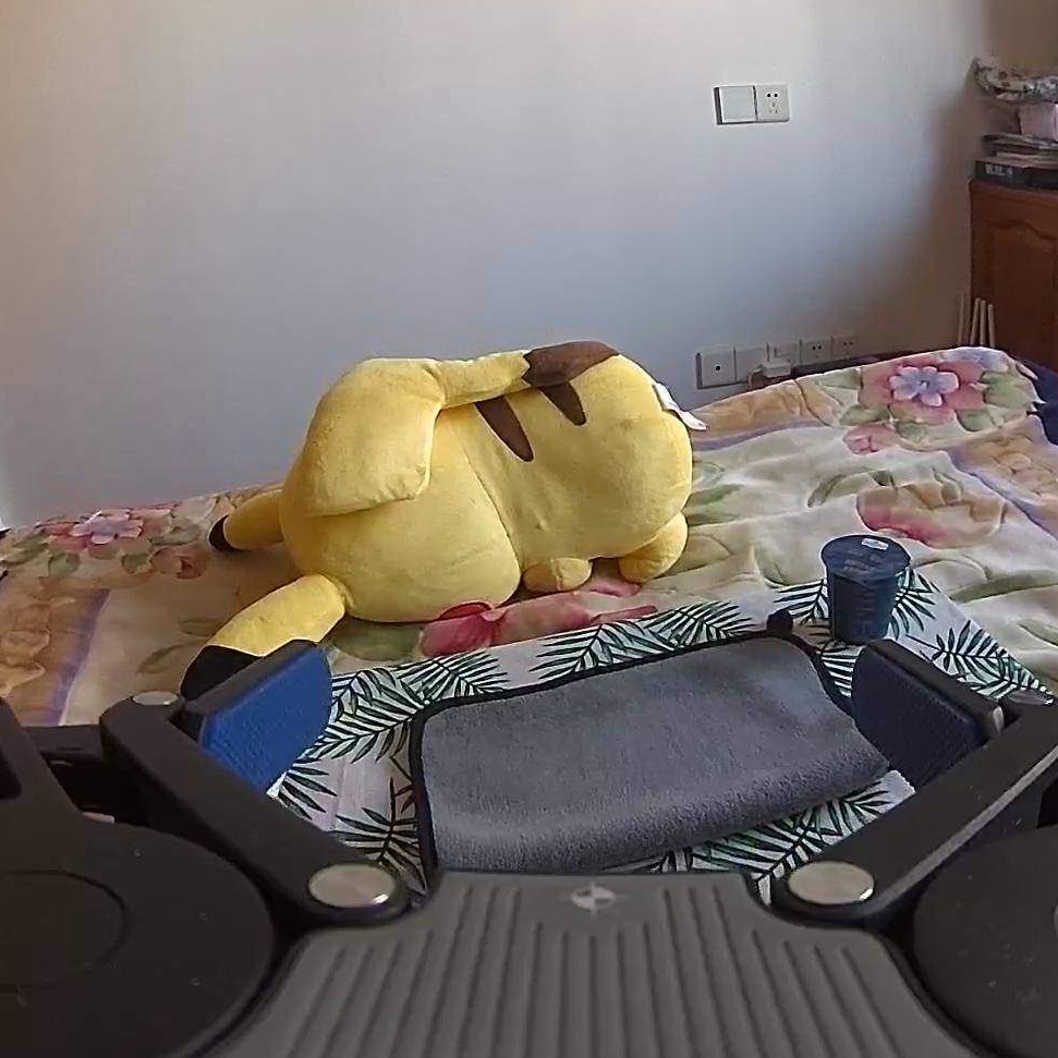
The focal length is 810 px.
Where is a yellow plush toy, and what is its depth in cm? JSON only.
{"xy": [440, 484], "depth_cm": 64.1}
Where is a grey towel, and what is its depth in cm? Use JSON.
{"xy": [604, 769], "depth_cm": 45.7}
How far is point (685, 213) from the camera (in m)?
1.579
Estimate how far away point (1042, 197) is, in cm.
143.6
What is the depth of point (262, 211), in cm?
140.2
